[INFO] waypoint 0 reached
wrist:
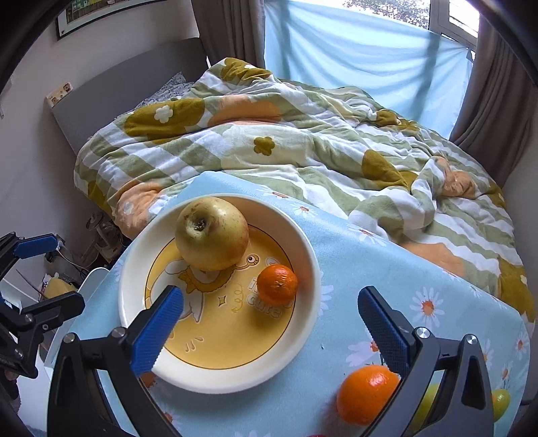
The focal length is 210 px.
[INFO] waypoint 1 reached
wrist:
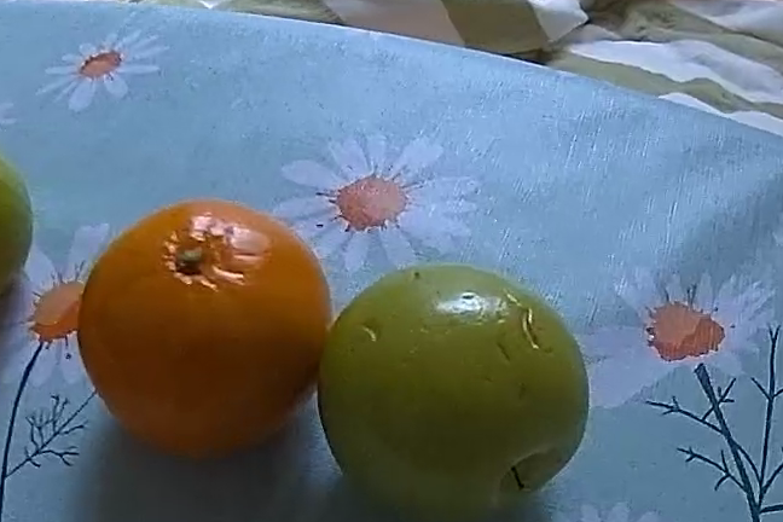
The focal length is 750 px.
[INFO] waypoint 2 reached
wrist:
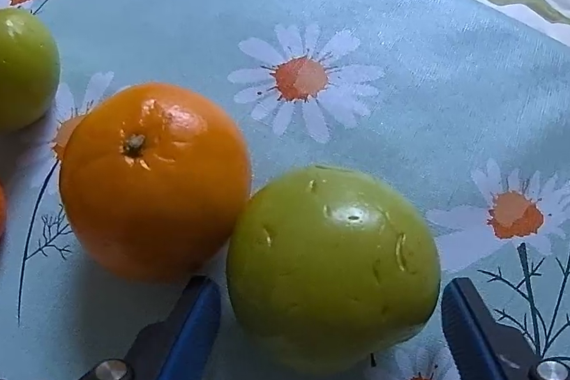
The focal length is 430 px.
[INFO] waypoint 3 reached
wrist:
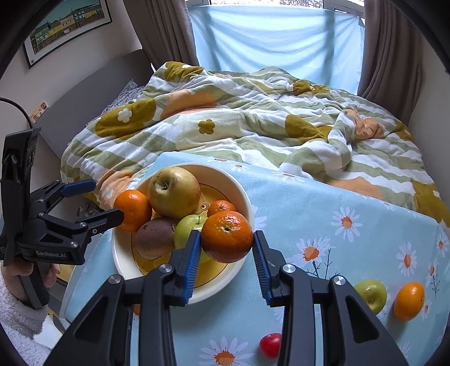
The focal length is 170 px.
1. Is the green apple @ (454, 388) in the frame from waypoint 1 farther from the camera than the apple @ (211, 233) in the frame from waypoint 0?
No.
